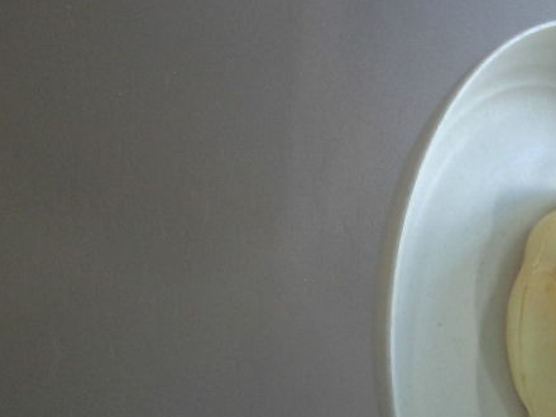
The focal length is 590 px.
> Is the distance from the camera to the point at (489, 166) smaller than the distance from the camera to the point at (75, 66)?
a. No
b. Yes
b
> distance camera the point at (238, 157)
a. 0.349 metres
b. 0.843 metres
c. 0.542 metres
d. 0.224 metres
a
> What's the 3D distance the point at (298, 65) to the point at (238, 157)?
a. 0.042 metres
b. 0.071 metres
b
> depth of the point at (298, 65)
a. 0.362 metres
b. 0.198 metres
a
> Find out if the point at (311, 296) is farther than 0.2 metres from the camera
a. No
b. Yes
b
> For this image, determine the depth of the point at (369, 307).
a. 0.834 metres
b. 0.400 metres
b
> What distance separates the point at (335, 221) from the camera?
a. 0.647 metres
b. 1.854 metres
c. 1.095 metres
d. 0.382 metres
d
